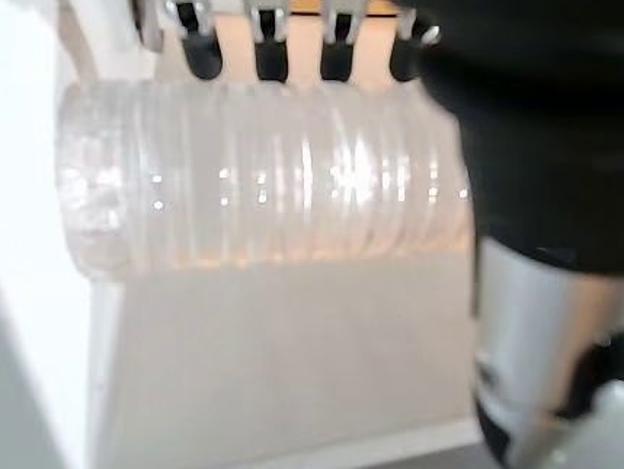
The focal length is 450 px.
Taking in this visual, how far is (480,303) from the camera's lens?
8.3 cm

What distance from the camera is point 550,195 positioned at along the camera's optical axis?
0.061 m

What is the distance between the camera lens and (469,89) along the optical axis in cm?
6.0

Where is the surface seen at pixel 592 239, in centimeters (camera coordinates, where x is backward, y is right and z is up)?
(-6.2, 3.9, -0.1)

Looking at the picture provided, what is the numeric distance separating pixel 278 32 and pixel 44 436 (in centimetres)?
14.4

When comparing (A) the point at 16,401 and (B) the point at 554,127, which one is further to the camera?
(A) the point at 16,401

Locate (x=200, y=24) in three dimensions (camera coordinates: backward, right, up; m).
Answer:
(-0.151, -0.037, 0.070)

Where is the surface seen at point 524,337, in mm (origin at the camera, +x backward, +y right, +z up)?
(-77, 36, -17)

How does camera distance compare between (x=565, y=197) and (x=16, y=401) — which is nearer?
(x=565, y=197)

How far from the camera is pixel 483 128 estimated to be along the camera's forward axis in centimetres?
6.1

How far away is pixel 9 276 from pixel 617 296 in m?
0.117

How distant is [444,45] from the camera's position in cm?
6.3

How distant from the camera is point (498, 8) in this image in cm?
5.2

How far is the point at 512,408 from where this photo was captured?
0.283ft

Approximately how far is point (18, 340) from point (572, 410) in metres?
0.114

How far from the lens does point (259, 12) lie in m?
0.154

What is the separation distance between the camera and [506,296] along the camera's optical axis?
7.6cm

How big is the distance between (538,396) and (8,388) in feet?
0.374

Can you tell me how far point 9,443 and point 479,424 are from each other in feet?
0.364
